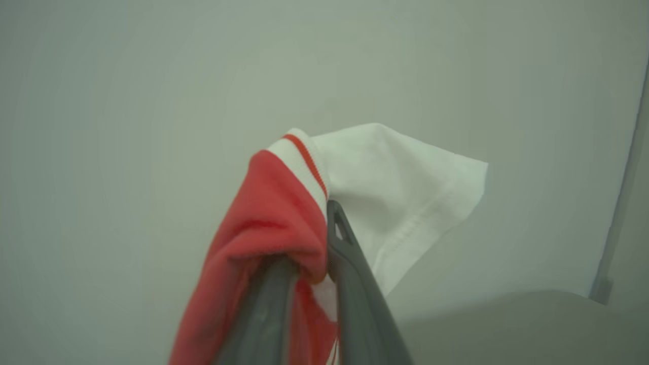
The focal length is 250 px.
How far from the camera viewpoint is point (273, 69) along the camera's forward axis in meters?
0.374

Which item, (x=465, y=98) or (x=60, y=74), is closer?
(x=60, y=74)

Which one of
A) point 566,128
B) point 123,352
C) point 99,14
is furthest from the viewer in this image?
point 566,128

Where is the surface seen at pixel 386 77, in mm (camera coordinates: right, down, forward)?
(107, -213, 429)

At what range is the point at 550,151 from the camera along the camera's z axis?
1.727 feet

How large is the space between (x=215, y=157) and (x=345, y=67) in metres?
0.256

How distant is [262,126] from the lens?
392 millimetres

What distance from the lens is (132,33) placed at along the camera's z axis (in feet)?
1.023

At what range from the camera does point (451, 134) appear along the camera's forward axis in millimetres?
486

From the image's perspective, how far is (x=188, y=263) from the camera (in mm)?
413

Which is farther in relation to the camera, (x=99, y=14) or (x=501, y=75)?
(x=501, y=75)

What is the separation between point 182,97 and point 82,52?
0.415ft

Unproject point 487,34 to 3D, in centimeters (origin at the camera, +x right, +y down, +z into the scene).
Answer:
(30.7, -31.3, 45.5)

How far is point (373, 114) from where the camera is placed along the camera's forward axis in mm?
438

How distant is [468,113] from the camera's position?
0.478 meters

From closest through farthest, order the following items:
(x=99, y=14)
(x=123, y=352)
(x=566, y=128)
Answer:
1. (x=99, y=14)
2. (x=123, y=352)
3. (x=566, y=128)

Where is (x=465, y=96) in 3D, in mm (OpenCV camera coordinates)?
(272, -200, 473)

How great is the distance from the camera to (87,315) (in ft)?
1.252

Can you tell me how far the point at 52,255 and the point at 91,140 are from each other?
18.6 cm

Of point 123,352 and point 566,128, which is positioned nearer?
point 123,352

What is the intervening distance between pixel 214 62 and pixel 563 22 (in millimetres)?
669

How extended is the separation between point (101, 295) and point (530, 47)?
908 mm

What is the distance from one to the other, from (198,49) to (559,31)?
681mm
